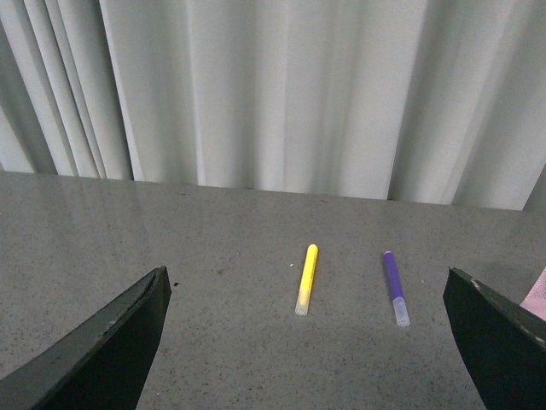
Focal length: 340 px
Suppose something hits the purple pen near <394, 276> on the side opposite the yellow pen near <306, 279>. Does the purple pen near <394, 276> move right or left in the image?
left
Measured horizontally, which is nearer the right border of the photo: the purple pen near <394, 276> or the yellow pen near <306, 279>?
the purple pen
